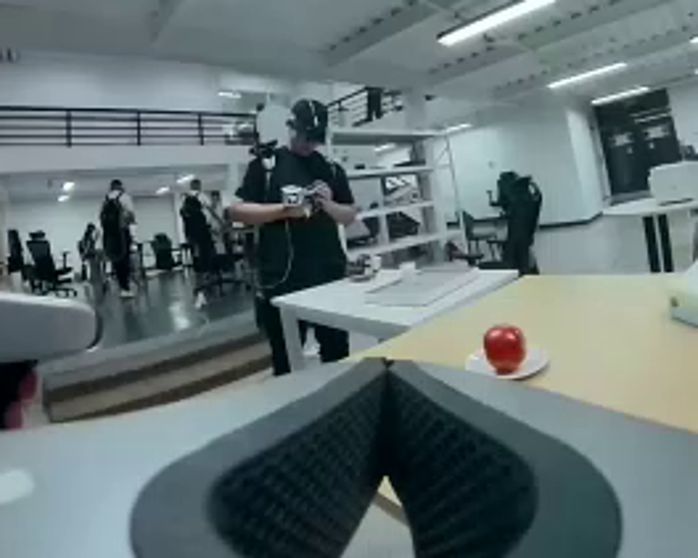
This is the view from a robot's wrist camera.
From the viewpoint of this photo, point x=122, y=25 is 9 feet away.
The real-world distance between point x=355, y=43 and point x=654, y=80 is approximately 13 feet.
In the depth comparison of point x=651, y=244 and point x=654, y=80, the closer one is point x=651, y=244.
